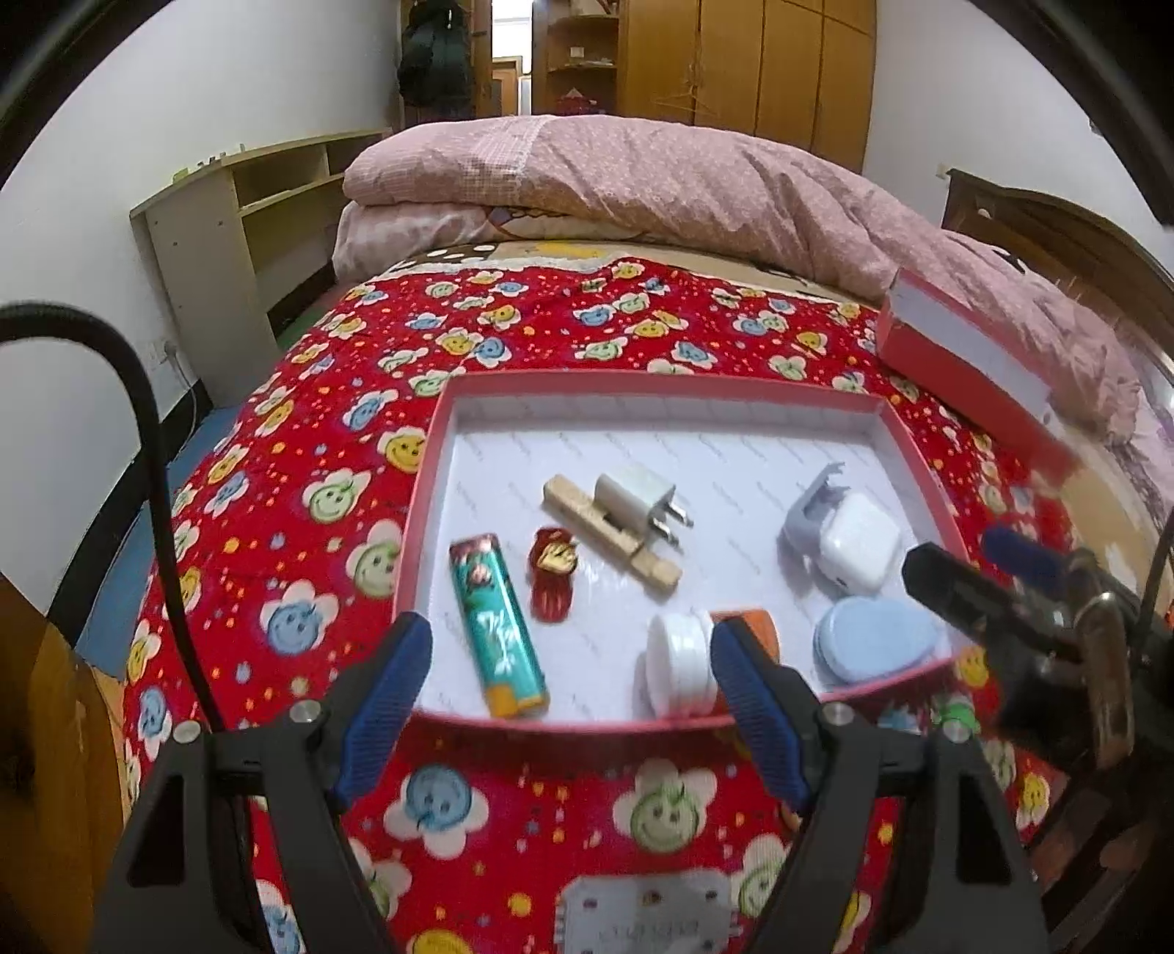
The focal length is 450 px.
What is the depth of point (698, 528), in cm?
21.5
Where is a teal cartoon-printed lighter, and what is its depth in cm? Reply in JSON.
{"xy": [511, 677], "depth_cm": 16.0}
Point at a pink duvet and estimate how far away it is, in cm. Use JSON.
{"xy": [727, 194], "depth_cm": 53.7}
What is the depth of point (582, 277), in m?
0.438
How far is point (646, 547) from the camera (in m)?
0.206
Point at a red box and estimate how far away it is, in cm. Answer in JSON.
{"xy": [919, 310], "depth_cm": 39.0}
